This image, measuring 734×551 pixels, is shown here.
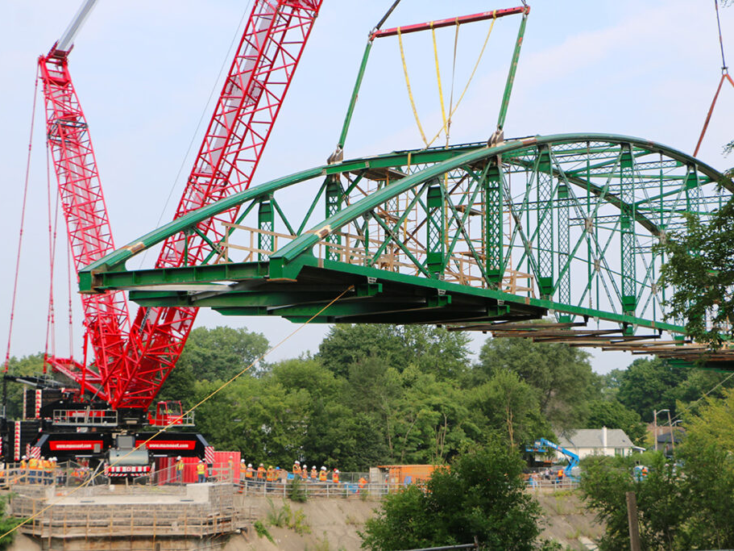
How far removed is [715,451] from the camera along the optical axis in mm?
37424

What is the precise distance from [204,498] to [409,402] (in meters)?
31.7

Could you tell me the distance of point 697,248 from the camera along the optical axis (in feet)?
74.0

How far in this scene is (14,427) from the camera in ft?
187

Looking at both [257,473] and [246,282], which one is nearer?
[246,282]

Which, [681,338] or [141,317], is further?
[141,317]

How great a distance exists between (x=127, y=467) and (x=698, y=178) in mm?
33063

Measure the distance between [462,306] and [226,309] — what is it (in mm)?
6580

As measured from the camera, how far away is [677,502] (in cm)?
3516

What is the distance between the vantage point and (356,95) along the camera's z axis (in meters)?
29.5

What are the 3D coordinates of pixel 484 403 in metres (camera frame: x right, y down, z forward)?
(9.62, 10.48, 75.87)

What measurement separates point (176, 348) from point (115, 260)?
35940 millimetres

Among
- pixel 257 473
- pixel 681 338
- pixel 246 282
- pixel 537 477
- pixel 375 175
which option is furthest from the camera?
pixel 537 477

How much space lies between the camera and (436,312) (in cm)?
2676

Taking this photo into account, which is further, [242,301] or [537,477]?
[537,477]

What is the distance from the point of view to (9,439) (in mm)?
56783

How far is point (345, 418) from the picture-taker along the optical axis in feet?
210

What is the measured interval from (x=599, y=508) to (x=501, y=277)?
15.3 metres

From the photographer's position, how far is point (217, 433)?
218 feet

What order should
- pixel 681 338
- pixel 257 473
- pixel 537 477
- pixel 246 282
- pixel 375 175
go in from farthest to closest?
pixel 537 477 → pixel 257 473 → pixel 681 338 → pixel 375 175 → pixel 246 282

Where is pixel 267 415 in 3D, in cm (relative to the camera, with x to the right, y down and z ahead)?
(-668, 945, 6243)

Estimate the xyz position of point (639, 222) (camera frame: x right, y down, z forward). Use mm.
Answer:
(11316, -2210, 38565)

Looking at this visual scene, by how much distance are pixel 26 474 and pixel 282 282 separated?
2859 cm
